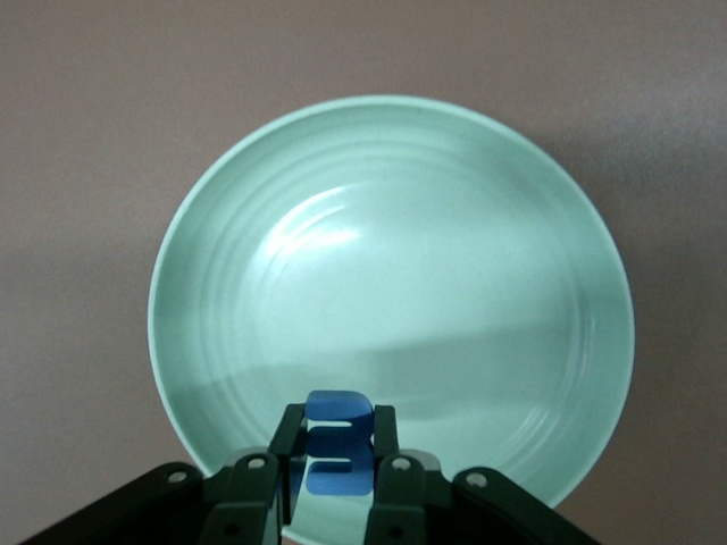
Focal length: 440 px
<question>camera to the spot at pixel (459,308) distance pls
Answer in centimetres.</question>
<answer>20 cm</answer>
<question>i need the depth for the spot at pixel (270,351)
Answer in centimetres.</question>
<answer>21 cm</answer>
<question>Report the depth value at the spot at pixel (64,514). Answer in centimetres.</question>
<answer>25 cm</answer>
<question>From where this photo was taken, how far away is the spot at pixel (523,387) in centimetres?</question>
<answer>20 cm</answer>
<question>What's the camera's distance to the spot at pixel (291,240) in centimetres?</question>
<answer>20 cm</answer>
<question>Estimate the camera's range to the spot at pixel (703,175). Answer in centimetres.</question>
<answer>18 cm</answer>
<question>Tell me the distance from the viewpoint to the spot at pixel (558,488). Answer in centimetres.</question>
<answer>18 cm</answer>
